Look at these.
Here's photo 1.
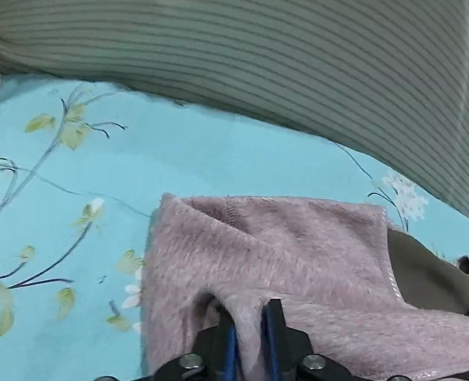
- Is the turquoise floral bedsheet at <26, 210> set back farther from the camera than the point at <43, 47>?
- No.
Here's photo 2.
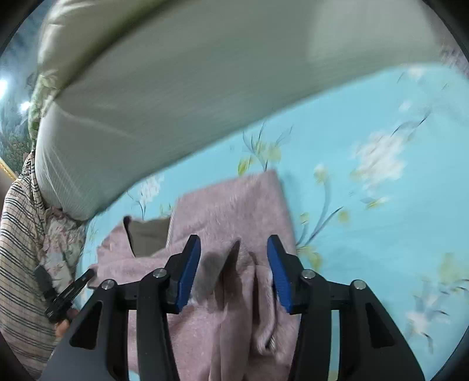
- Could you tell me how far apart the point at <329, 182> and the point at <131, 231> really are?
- 35.7 centimetres.
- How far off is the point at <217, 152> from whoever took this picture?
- 30.6 centimetres.
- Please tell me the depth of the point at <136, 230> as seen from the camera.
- 31.1 centimetres.
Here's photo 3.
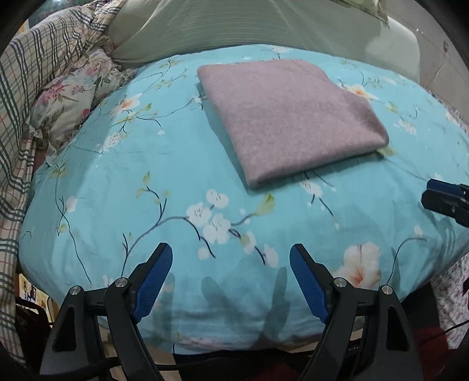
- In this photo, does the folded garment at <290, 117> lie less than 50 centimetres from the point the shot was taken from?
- Yes.
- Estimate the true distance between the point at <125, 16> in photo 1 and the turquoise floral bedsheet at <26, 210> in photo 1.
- 24.4 centimetres.
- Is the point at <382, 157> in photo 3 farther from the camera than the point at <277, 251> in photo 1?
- Yes.
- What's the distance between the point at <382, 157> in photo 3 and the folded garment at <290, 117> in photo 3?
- 16.5 centimetres.
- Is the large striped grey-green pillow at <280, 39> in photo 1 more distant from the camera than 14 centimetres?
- Yes.
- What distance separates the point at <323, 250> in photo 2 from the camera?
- 14.2 centimetres.
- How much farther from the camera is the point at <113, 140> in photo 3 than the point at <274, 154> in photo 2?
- 5.8 centimetres.
